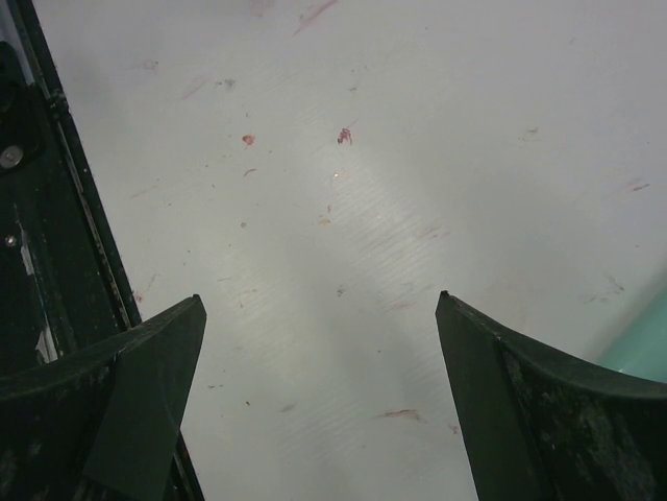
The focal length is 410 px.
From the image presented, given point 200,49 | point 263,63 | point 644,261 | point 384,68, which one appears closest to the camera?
point 644,261

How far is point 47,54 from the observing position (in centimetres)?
50.0

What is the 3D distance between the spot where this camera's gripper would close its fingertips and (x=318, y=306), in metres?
0.172

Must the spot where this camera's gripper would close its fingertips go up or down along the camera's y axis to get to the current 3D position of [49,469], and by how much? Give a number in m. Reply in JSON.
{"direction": "down", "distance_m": 0.017}

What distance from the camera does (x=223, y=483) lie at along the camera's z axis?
295mm

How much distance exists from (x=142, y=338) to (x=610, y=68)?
0.387 metres

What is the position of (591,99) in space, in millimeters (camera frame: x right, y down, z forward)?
(202, -121, 320)

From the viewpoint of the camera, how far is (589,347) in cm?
26.8

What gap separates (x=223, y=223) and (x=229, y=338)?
3.99 inches

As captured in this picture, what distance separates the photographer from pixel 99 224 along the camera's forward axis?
0.397 metres

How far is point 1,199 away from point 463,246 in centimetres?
47.3

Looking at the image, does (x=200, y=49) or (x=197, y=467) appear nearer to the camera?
(x=197, y=467)

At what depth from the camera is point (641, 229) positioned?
283 millimetres

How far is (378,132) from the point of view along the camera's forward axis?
13.98 inches

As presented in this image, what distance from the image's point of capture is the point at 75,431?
0.076 meters

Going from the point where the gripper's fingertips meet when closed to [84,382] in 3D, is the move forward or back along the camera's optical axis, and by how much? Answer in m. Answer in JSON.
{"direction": "back", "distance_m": 0.070}

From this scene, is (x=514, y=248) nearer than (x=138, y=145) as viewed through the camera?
Yes

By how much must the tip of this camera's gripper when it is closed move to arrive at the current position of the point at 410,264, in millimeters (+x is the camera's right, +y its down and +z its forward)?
(62, -11, 164)

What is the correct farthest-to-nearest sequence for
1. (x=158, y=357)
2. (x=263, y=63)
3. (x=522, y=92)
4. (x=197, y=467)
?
(x=263, y=63)
(x=522, y=92)
(x=197, y=467)
(x=158, y=357)

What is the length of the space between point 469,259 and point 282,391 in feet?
0.560

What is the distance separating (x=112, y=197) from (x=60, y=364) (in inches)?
14.24

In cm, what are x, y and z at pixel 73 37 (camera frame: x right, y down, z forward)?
(-32.2, -26.4, 49.5)

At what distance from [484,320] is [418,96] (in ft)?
0.949

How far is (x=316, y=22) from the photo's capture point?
411 millimetres

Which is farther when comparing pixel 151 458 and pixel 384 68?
pixel 384 68

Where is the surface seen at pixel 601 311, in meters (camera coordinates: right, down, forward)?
(0.179, 0.040, 0.273)

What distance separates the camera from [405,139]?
1.137 feet
